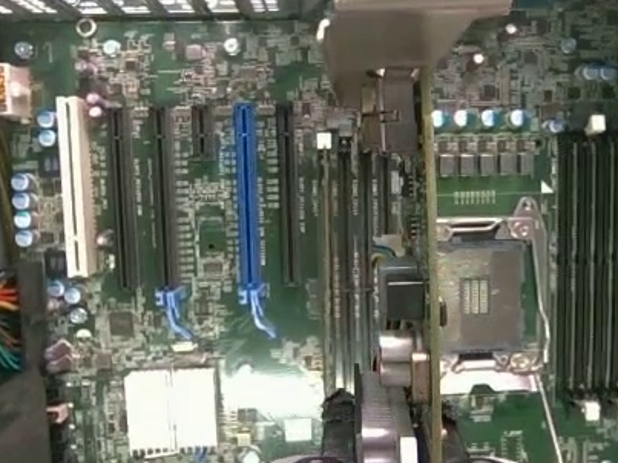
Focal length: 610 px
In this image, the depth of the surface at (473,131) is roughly 302 millimetres.
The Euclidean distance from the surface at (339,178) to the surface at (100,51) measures 132 millimetres.
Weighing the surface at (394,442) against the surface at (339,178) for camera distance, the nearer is the surface at (394,442).
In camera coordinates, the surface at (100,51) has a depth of 302 millimetres.
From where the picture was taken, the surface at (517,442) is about 314 millimetres away.
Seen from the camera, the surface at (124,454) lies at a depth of 317 millimetres.
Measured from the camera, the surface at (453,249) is 305 millimetres away.
